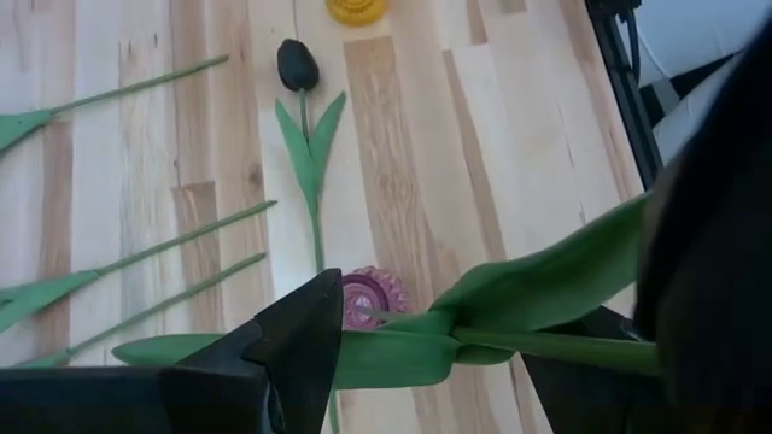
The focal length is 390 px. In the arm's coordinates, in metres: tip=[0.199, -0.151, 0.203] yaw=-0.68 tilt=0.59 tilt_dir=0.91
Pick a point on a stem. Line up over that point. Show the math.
Stem: at (555, 350)
Going straight down, the gripper lands at: (406, 307)
Error right in the image ≈ 0.024 m
Error up in the image ≈ -0.014 m
Image right, in the arm's axes = (cos(yaw), sin(yaw)) = (cos(-0.68), sin(-0.68)) = (0.778, -0.629)
Image up, in the arm's axes = (-sin(yaw), cos(yaw)) = (0.629, 0.778)
Move = error right × image right + error up × image up = 0.024 × (0.778, -0.629) + (-0.014) × (0.629, 0.778) = (0.010, -0.026) m
Goal = tip + move = (0.199, -0.151) + (0.010, -0.026) = (0.209, -0.177) m
Length of the move = √(0.010² + (-0.026)²) = 0.028 m
Already lined up (within 0.02 m)? 0.028 ≥ 0.02, so no
